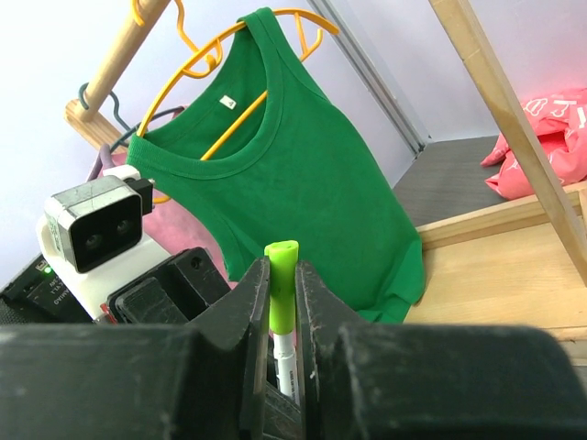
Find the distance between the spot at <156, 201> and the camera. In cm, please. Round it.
around 41cm

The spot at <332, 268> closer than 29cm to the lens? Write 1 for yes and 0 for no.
0

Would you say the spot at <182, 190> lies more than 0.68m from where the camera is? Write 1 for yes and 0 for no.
0

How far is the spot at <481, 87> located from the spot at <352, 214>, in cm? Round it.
around 26cm

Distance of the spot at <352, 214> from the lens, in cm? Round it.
around 53cm

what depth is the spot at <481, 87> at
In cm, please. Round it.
around 31cm

